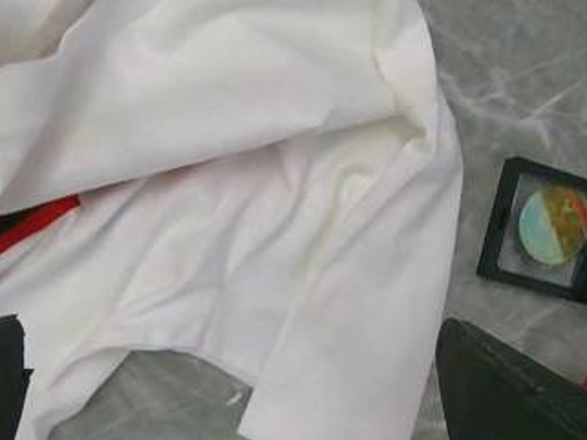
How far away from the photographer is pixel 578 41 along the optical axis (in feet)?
1.40

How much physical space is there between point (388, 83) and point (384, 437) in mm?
184

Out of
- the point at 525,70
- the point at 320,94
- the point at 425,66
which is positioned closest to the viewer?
the point at 320,94

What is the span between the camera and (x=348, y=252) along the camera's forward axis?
37.4 centimetres

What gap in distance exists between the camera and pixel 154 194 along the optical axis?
0.34 meters

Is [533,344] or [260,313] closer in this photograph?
[260,313]

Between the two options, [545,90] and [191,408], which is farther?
[545,90]

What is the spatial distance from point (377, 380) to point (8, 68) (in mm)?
236

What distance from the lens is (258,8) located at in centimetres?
34.7

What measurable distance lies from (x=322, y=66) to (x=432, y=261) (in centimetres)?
11.9

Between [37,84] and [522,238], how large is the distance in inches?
10.45

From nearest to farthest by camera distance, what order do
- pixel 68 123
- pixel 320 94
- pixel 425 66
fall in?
pixel 68 123 < pixel 320 94 < pixel 425 66

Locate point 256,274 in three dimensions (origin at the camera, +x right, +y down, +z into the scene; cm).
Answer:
(-1.9, 2.8, 36.5)

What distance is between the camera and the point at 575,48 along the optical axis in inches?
16.72

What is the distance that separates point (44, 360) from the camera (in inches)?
13.18

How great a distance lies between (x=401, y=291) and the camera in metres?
0.38

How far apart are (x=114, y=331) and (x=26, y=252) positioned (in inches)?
2.15

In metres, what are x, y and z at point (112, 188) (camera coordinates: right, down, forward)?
(-0.086, -0.015, 0.338)

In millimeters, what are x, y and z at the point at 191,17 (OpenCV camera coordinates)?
(-48, -95, 339)

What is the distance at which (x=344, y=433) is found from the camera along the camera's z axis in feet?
1.23

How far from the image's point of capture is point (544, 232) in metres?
0.41

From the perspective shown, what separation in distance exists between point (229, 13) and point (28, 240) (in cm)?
14.2

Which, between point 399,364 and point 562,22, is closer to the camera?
point 399,364
